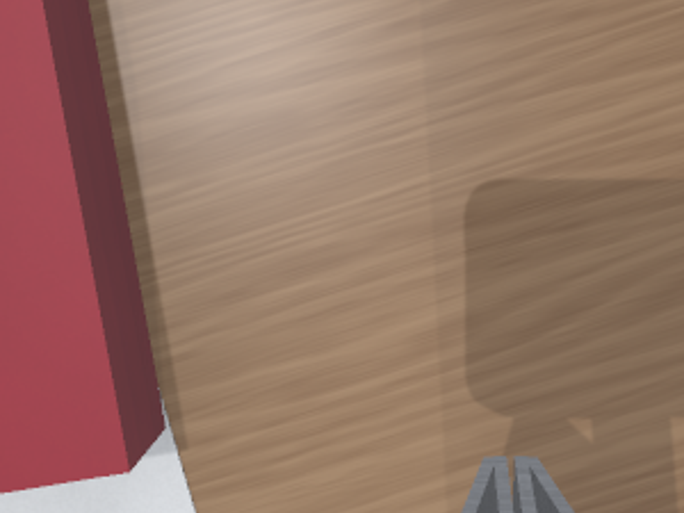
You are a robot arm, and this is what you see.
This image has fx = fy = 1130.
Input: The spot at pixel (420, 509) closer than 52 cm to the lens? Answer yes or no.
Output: Yes.
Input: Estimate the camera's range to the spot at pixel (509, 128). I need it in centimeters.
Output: 22.9 cm.
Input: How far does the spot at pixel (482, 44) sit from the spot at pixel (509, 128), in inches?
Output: 0.7 in.
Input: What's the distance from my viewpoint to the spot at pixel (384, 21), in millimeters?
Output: 228 mm.
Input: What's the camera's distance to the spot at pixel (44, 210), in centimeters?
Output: 20.2 cm.
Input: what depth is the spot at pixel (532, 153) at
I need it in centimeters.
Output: 22.9 cm.
